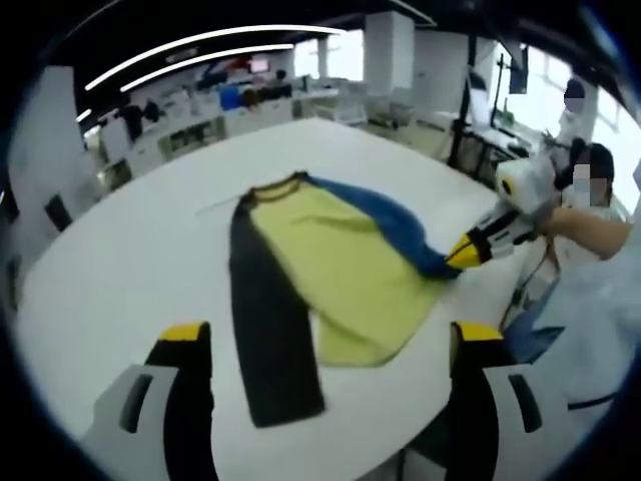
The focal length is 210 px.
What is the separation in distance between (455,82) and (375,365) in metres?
4.932

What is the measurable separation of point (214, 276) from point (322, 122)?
38.75 inches

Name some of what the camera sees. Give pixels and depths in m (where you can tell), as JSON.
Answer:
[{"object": "white table", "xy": [130, 251]}, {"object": "long-sleeved garment", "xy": [341, 266], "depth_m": 0.324}]

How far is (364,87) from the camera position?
202.8 cm

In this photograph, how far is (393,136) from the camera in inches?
129.61

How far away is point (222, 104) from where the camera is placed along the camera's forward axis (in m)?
1.830

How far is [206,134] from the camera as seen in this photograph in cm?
352.8

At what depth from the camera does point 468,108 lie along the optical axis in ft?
2.052

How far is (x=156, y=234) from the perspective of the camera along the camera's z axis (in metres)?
0.390

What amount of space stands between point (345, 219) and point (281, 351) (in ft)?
0.819

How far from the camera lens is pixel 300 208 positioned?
1.433ft

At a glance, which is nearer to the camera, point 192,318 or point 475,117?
point 192,318

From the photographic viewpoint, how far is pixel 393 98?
2894 millimetres

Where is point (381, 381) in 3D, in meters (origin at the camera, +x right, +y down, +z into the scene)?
(0.061, 0.170, 0.199)

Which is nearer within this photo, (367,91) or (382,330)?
(382,330)

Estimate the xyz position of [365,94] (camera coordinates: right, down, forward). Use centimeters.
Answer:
(43.6, -166.2, 210.2)

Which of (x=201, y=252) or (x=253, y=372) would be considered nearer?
(x=253, y=372)

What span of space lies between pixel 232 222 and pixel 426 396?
0.433 m
